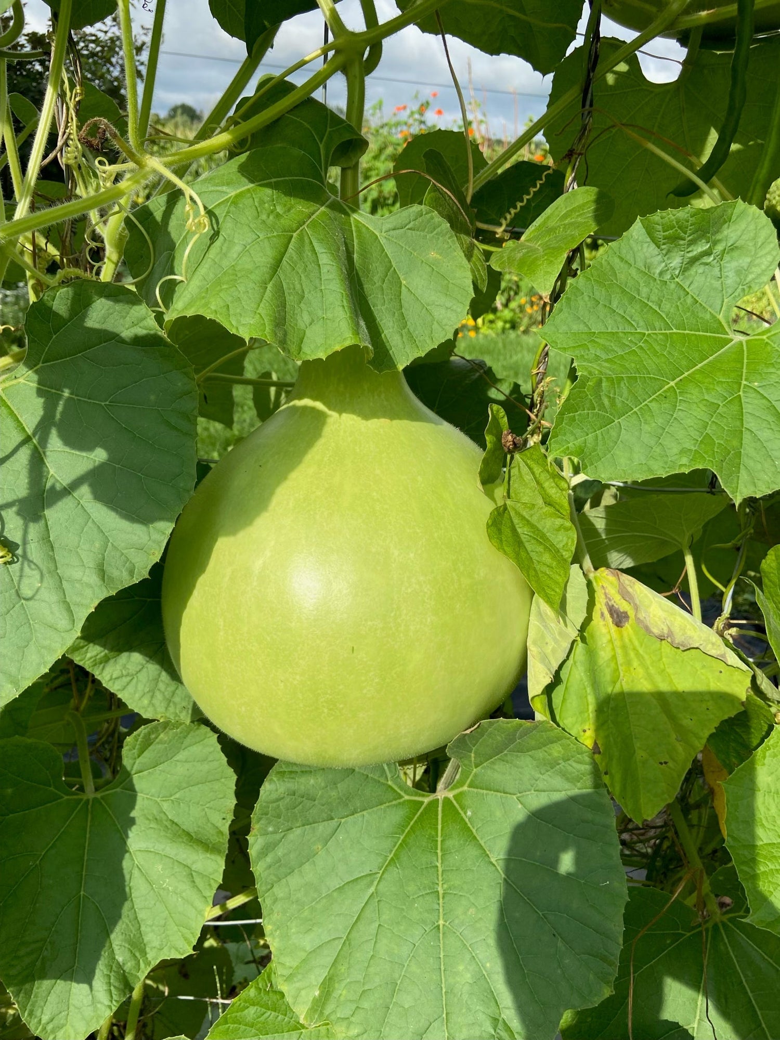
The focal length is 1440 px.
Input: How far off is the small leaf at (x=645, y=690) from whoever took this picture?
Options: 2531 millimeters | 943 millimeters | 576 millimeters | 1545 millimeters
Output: 943 millimeters
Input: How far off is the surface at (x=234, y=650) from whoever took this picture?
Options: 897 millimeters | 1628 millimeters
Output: 897 millimeters
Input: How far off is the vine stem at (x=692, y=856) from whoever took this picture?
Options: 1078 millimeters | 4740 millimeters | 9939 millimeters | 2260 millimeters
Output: 1078 millimeters
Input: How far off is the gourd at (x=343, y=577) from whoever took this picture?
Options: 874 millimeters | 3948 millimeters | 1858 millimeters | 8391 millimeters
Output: 874 millimeters
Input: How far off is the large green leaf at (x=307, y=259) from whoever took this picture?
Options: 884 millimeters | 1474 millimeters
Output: 884 millimeters
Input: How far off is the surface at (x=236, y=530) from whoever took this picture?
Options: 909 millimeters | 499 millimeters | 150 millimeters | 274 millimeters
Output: 909 millimeters
